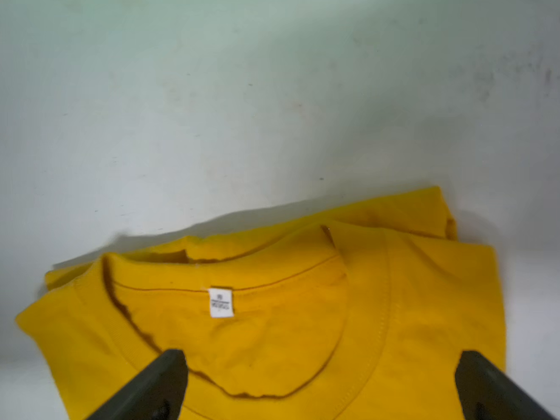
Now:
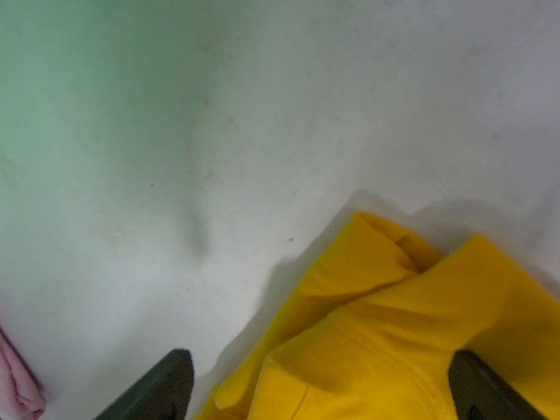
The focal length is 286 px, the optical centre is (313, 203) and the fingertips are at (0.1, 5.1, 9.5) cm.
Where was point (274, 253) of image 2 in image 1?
[302, 182]
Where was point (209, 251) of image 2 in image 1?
[253, 154]
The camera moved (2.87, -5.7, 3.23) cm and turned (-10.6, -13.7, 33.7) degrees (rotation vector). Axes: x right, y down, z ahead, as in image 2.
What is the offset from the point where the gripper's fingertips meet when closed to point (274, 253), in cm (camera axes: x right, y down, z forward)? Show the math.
Same point in image 1: (302, 182)
Lens distortion: small
With the camera's turn undone = (302, 182) rotated by (10.6, 13.7, -33.7) degrees = (342, 120)
Parallax in y = 120 - 253 = -133 px
Pixels from centre = 120 - 203 = -83 px
Depth = (focal length * move down - pixels from centre * move ahead) / parallax = (286 * (-5.7) - (-83) * 3.23) / (-133) = (-1630.2 - (-268.09)) / (-133) = -1362.11 / (-133) = 10.2 cm
Right of the camera = (x - centre x) * depth / focal length = (274 - 313) * 10.2 / 286 = -1.4 cm
Down from the camera = (y - centre y) * depth / focal length = (253 - 203) * 10.2 / 286 = 1.8 cm
Offset = (right, down, depth) - fingertips = (-1.4, 1.8, 10.2) - (0.1, 5.1, 9.5) = (-1.5, -3.3, 0.7) cm
Is that point where the fingertips would close? no
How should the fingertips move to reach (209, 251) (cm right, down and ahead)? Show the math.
Same point in image 1: (253, 154)
Lens distortion: small
With the camera's turn undone = (253, 154) rotated by (10.6, 13.7, -33.7) degrees = (285, 126)
Parallax in y = 126 - 251 = -125 px
Pixels from centre = 126 - 203 = -77 px
Depth = (focal length * move down - pixels from centre * move ahead) / parallax = (286 * (-5.7) - (-77) * 3.23) / (-125) = (-1630.2 - (-248.71)) / (-125) = -1381.49 / (-125) = 11.1 cm
Right of the camera = (x - centre x) * depth / focal length = (209 - 313) * 11.1 / 286 = -4.0 cm
Down from the camera = (y - centre y) * depth / focal length = (251 - 203) * 11.1 / 286 = 1.9 cm
Offset = (right, down, depth) - fingertips = (-4.0, 1.9, 11.1) - (0.1, 5.1, 9.5) = (-4.1, -3.2, 1.6) cm
Is that point where the fingertips would close? no
